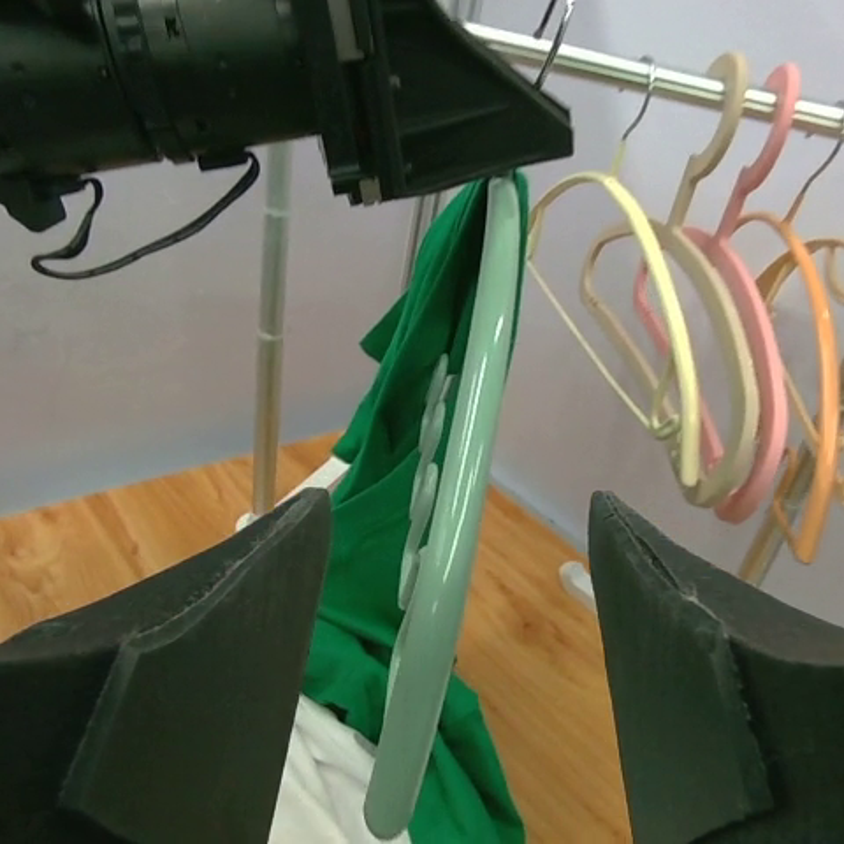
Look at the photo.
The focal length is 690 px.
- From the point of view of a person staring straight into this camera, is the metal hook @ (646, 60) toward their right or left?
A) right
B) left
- B
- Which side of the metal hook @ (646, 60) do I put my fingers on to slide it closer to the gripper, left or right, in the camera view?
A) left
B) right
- B
